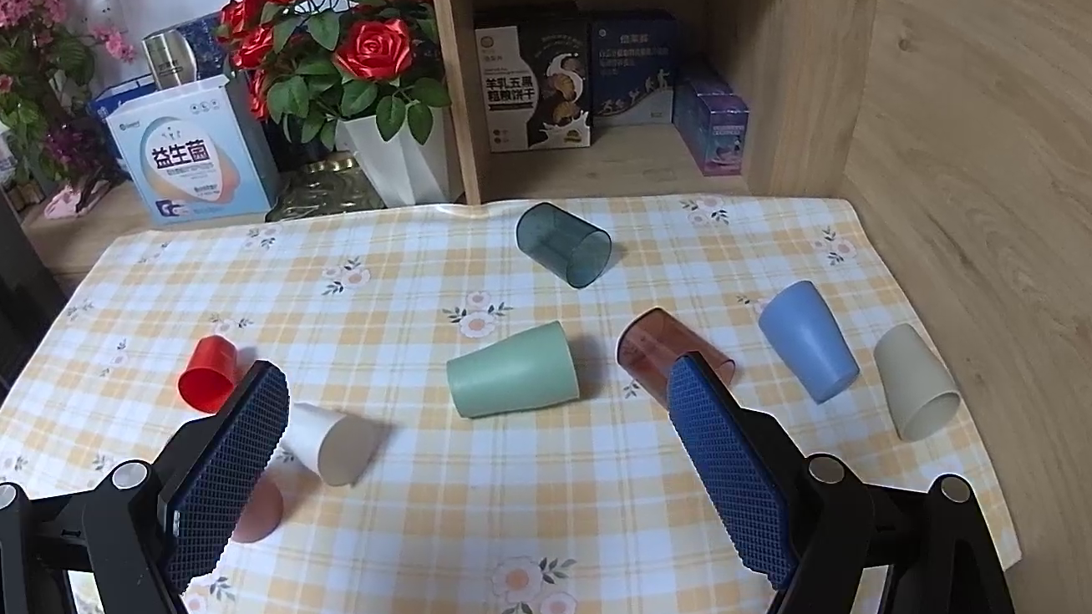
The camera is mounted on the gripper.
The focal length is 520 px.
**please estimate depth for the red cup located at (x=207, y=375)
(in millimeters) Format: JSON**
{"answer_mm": 485}

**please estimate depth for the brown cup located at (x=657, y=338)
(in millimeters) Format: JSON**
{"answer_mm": 419}

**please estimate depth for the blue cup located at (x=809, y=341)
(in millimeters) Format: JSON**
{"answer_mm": 394}

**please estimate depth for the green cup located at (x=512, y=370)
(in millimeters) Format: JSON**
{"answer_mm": 419}

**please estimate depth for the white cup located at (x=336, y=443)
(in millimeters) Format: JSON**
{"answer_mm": 385}

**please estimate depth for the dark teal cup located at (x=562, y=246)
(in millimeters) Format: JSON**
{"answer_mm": 540}

